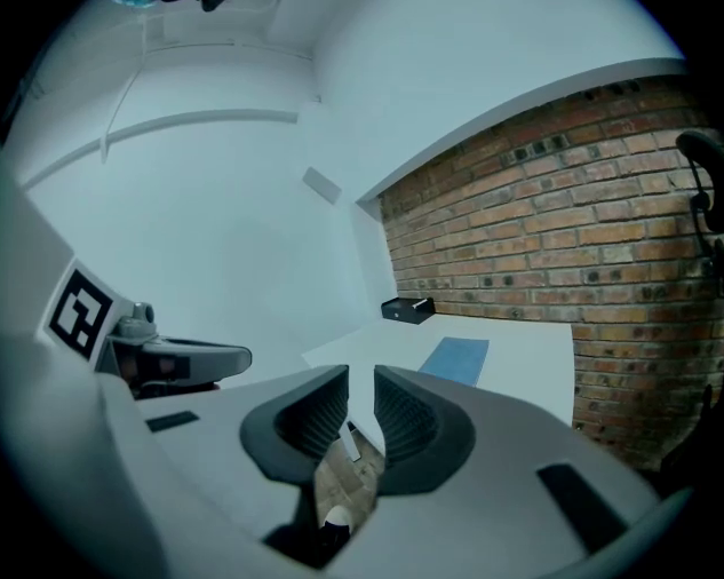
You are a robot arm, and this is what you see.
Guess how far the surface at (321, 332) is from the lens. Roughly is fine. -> It's 36 in away.
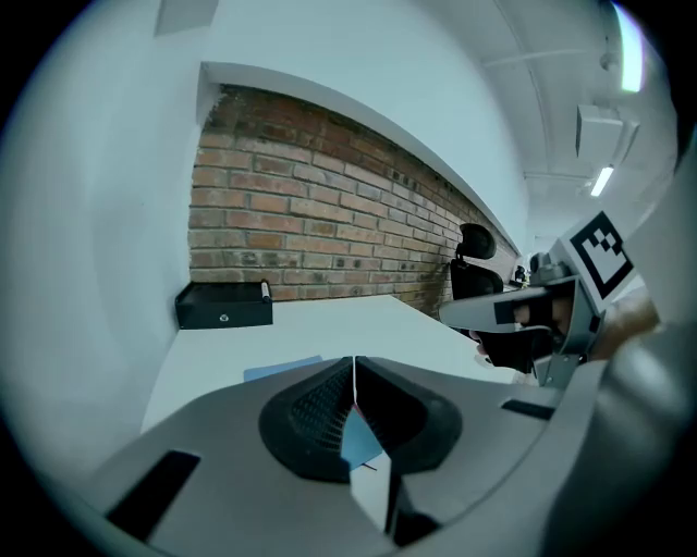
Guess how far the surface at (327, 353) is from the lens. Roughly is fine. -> It's 14 in away.
